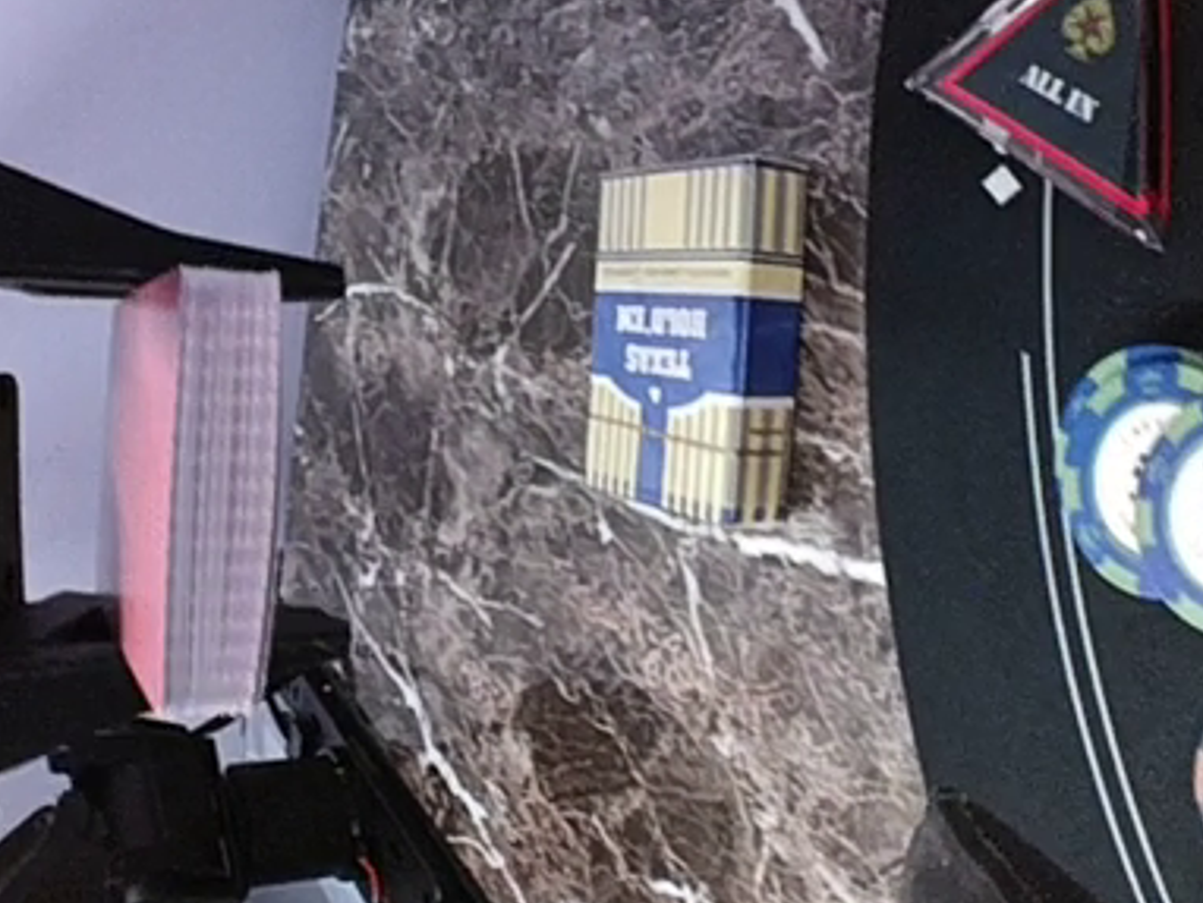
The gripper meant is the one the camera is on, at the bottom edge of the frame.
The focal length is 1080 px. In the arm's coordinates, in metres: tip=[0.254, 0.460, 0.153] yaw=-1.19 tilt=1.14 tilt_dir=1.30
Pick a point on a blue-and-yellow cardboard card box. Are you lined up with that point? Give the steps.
Blue-and-yellow cardboard card box: pixel (700, 240)
Spot straight below the gripper: (1183, 662)
Offset right in the image: about -0.118 m
Offset up in the image: about 0.097 m
Image right, in the arm's axes = (cos(yaw), sin(yaw)) = (cos(-1.19), sin(-1.19)) = (0.372, -0.928)
Image up, in the arm's axes = (-sin(yaw), cos(yaw)) = (0.928, 0.372)
Move = offset right * image right + offset up * image up = -0.118 * (0.372, -0.928) + 0.097 * (0.928, 0.372) = (0.046, 0.146) m
Target = tip + move = (0.254, 0.460) + (0.046, 0.146) = (0.300, 0.606) m
Distance to move = sqrt(0.046^2 + 0.146^2) = 0.153 m
Lined up (within 0.02 m)? 0.153 >= 0.02, so no
